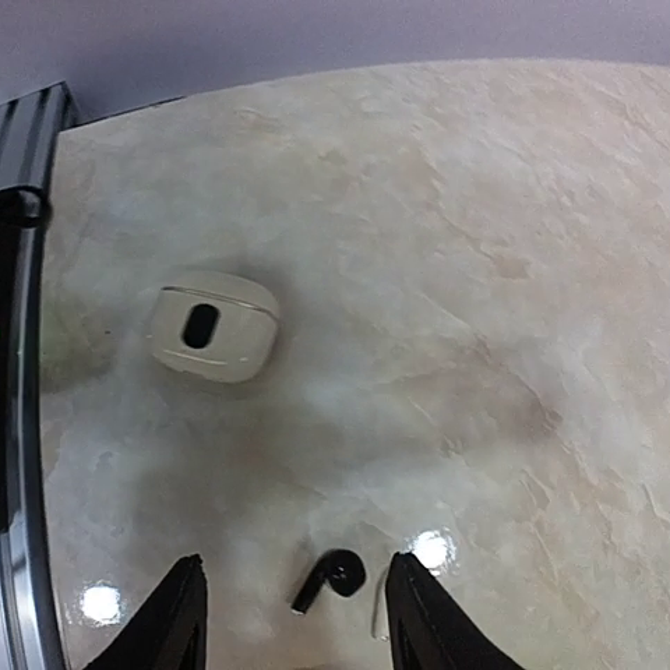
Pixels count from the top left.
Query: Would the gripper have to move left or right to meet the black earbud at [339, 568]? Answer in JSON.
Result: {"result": "right"}
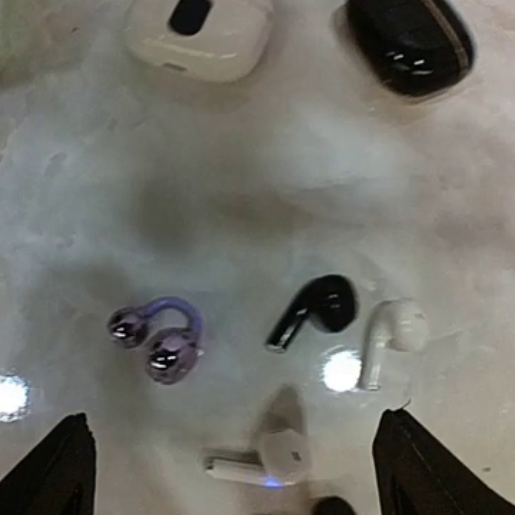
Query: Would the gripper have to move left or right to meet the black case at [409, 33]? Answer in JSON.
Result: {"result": "right"}
